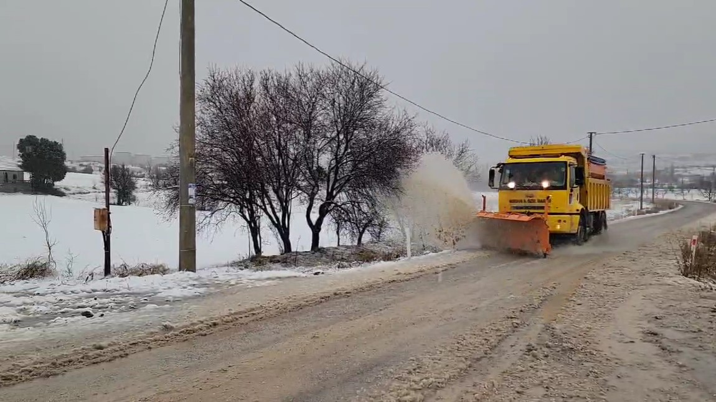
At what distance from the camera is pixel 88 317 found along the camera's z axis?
650 cm

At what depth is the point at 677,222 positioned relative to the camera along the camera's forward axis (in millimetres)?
30375

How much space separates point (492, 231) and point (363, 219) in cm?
479

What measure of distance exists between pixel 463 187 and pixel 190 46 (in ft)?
41.2

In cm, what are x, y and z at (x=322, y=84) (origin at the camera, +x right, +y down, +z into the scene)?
(-122, -403, 1666)

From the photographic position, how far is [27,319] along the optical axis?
6348 millimetres

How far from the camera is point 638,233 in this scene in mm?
22625

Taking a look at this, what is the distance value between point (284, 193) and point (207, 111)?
373 cm

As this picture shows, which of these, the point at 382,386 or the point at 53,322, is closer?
the point at 382,386

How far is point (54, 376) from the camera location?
4.57 metres

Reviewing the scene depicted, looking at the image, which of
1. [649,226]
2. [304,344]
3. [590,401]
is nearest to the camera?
[590,401]

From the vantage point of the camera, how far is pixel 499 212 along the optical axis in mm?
15469

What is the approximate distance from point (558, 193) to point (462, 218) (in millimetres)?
3251

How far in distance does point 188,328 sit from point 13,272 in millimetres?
6234

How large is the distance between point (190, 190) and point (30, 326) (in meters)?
4.04

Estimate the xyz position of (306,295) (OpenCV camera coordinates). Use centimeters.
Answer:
(-88, 160, 812)

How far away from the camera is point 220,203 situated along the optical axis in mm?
16281

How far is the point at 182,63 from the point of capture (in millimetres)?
9492

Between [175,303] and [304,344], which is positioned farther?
[175,303]

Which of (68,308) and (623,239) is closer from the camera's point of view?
(68,308)

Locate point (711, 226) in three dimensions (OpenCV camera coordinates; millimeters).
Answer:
(18688, 1331, 25328)

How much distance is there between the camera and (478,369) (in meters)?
4.86

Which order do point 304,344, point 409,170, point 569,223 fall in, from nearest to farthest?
point 304,344, point 569,223, point 409,170
